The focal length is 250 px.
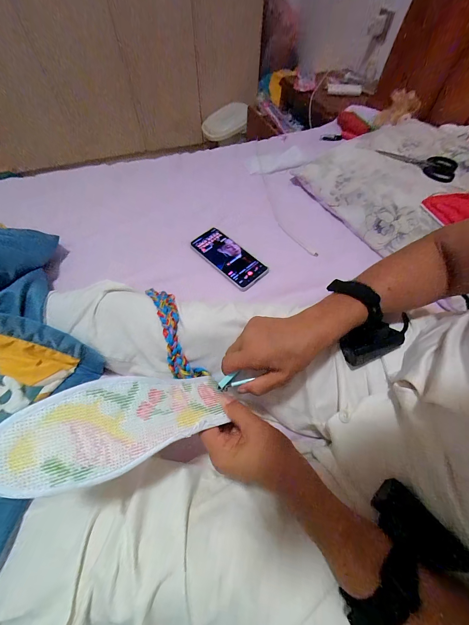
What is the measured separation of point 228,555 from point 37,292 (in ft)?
1.430

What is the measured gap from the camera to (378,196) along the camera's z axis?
55.9 cm

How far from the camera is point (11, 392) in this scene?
12.61 inches

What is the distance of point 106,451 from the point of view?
210 millimetres

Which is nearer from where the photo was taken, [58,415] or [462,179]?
[58,415]

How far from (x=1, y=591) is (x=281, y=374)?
0.317m

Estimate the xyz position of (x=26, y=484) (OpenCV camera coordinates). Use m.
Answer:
(-0.149, 0.123, 0.183)

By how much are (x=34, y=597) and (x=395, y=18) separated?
207.1cm

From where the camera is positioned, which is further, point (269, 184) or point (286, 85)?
point (286, 85)

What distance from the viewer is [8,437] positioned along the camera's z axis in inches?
7.31

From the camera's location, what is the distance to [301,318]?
12.39 inches

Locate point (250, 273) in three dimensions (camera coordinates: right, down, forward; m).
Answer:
(0.031, -0.077, 0.506)

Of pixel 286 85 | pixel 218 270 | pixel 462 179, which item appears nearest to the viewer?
pixel 218 270

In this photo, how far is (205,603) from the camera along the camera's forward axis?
0.711ft

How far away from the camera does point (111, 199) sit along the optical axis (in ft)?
1.909

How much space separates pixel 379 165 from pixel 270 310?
486 millimetres

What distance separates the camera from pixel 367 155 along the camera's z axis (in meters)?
0.601

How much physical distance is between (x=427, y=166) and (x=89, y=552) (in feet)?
2.921

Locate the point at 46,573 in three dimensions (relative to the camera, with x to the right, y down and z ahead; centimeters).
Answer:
(-17.1, 23.8, 23.2)

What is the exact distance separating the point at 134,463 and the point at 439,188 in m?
0.758

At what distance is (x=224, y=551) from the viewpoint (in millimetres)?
240

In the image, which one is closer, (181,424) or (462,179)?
(181,424)

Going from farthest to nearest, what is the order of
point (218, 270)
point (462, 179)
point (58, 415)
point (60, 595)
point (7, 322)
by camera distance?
1. point (462, 179)
2. point (218, 270)
3. point (7, 322)
4. point (60, 595)
5. point (58, 415)
